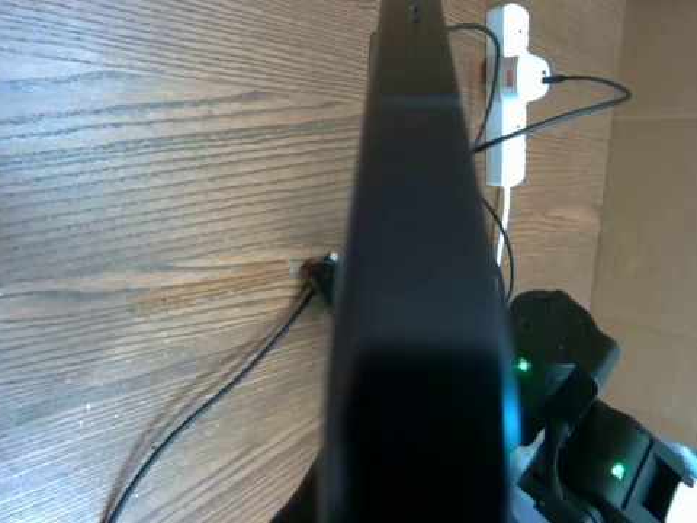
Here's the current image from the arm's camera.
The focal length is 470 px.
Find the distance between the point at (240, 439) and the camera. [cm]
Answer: 39.2 cm
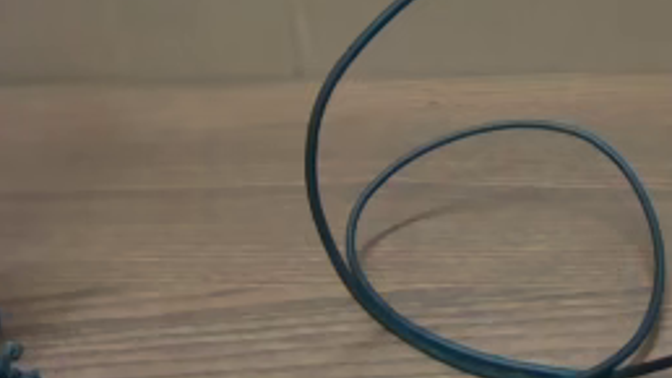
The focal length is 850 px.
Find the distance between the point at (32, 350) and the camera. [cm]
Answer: 41.9 cm
